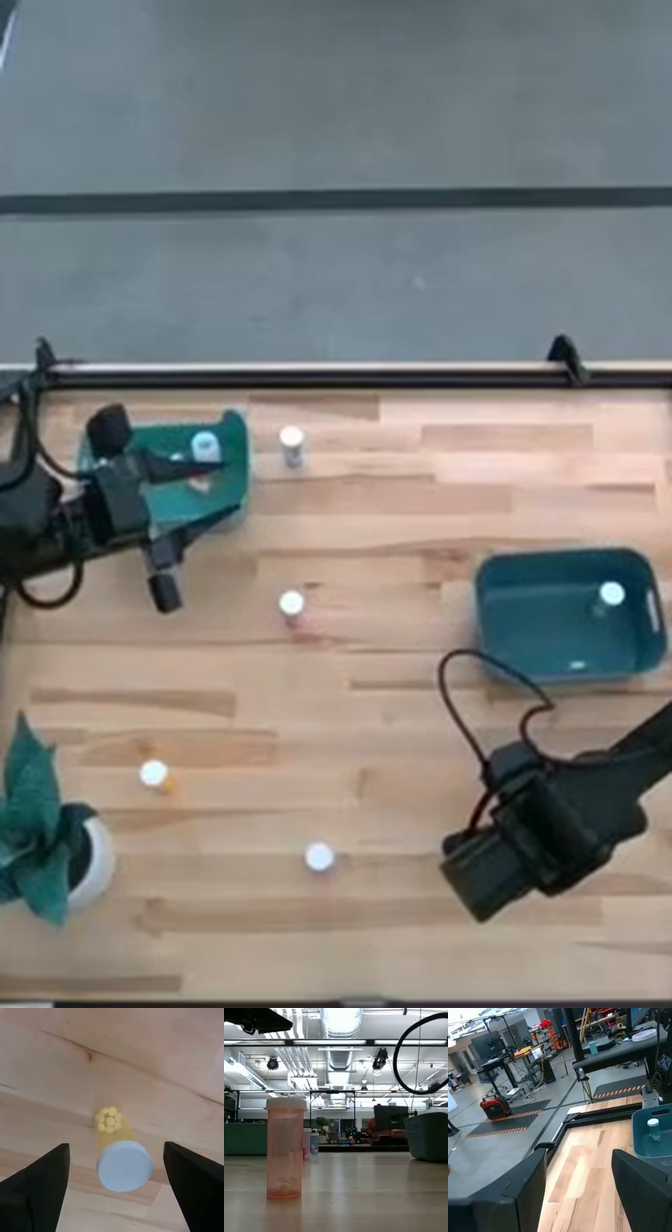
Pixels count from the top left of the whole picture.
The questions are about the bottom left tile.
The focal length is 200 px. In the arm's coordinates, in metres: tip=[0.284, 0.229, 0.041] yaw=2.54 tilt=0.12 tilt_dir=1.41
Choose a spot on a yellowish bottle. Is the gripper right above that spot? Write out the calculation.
Yellowish bottle: at (122, 1168)
Where the gripper would land: (121, 1152)
Gap right in the picture: about -0.002 m
Gap up in the picture: about 0.002 m
Picture right, in the arm's axes = (cos(yaw), sin(yaw)) = (cos(2.54), sin(2.54)) = (-0.824, 0.566)
Picture up, in the arm's axes = (-sin(yaw), cos(yaw)) = (-0.566, -0.824)
Move = gap right * picture right + gap up * picture up = -0.002 * (-0.824, 0.566) + 0.002 * (-0.566, -0.824) = (0.001, -0.003) m
Goal = tip + move = (0.284, 0.229) + (0.001, -0.003) = (0.285, 0.226) m
Length of the move = sqrt(0.001^2 + (-0.003)^2) = 0.003 m
Lined up (within 0.02 m)? 0.003 < 0.02, so yes
